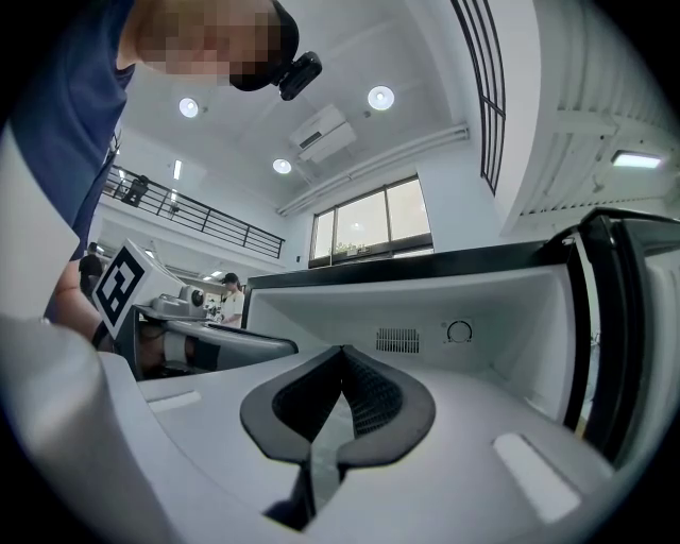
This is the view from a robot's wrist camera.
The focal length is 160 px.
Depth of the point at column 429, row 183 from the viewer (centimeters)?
296.2 cm.
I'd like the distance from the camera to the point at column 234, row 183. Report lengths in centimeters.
387.3 cm.
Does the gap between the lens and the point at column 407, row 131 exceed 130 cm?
Yes.
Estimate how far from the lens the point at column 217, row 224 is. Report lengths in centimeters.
348.6 cm.
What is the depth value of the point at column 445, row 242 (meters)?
2.555 m.
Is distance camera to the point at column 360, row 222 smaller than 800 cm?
Yes.
